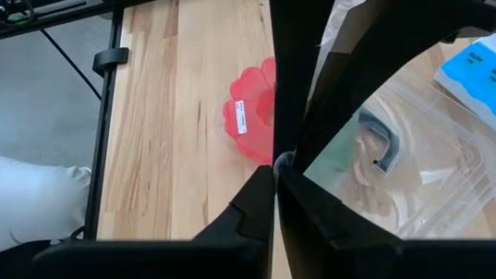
Prompt: What distance along the pointing axis separates the jaws from the blue-and-white pill box located at (490, 76) (cm)? Digits only.
Response: 18.5

Prompt: Tell me the sideways distance I'd have to cover to line up with the blue-and-white pill box located at (490, 76). (Unit: cm)
Response: right 22.2

